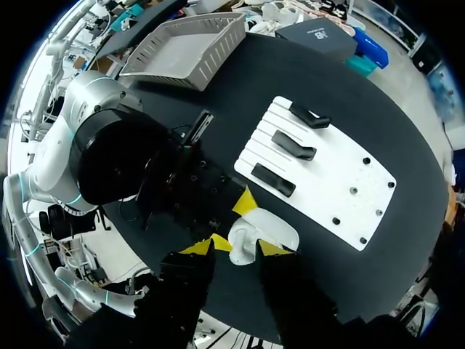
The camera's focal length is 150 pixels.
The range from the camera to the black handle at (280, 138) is 22 cm.
